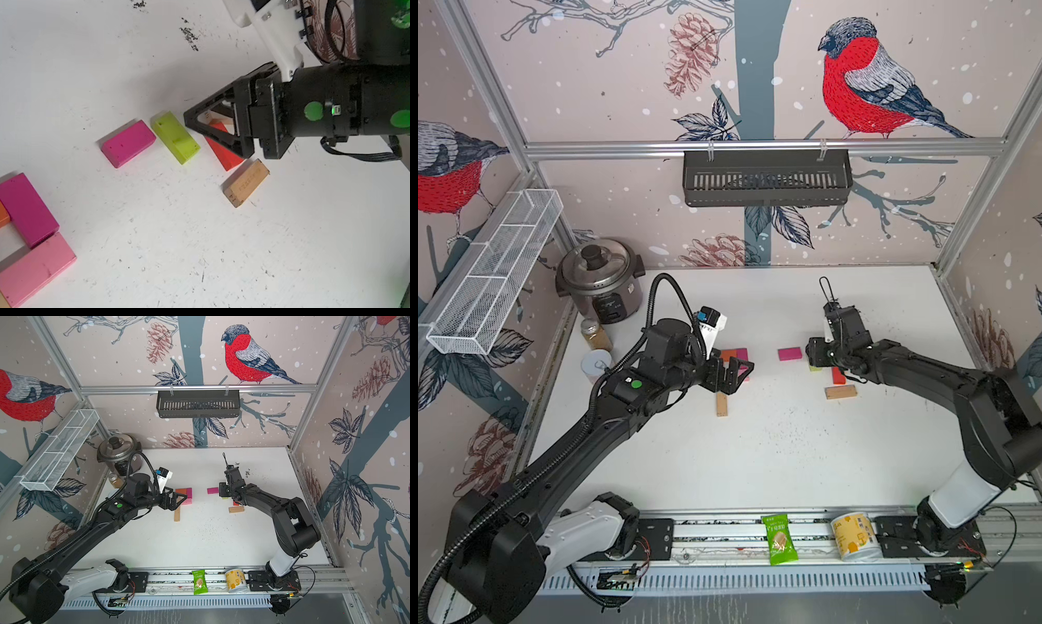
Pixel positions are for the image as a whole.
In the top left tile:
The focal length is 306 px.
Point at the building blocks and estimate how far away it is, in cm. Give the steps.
Pixel: (24, 215)
Edges: (5, 180), (45, 239)
Apparent size = √((45 - 5)² + (239 - 180)²) = 71 px
True size ≈ 6.2 cm
Distance = focal length · true size / apparent size = 306 · 6.2 / 71 = 26.7 cm
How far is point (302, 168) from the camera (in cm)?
47.1
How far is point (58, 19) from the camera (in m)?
0.405
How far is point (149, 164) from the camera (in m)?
0.364
